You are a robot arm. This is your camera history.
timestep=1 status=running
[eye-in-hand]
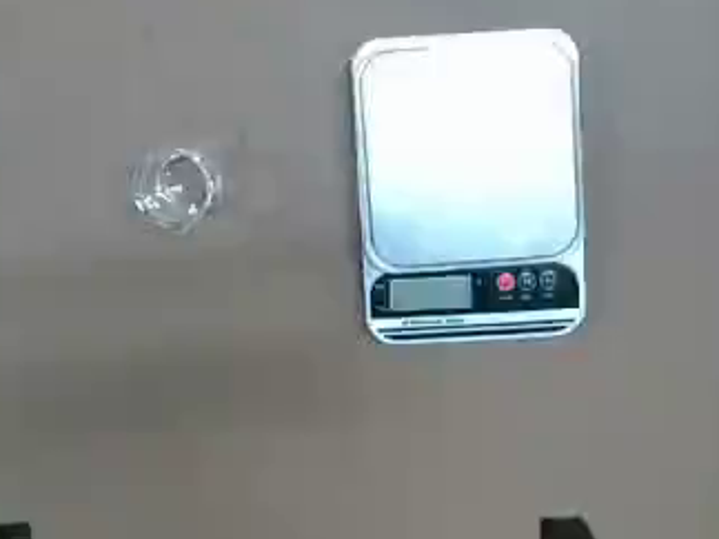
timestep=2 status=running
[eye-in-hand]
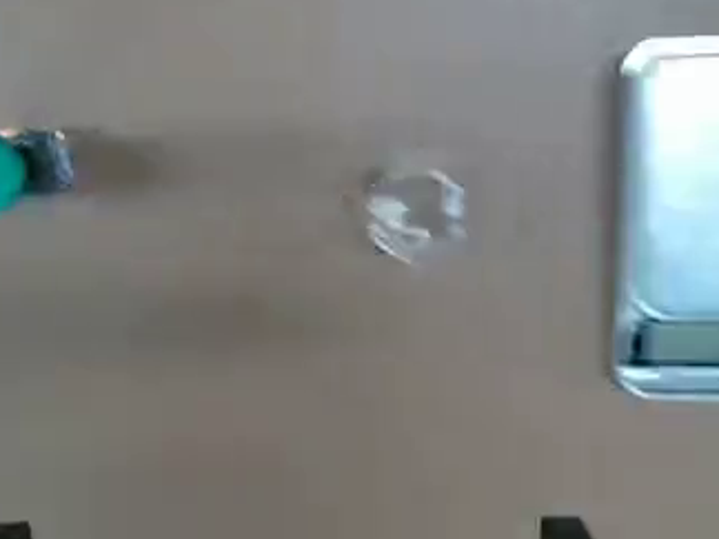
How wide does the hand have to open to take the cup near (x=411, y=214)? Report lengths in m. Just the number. 0.059
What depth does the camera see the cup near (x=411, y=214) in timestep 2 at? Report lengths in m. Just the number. 0.502
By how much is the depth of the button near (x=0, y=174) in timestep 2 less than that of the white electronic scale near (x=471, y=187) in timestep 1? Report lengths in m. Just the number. 0.125
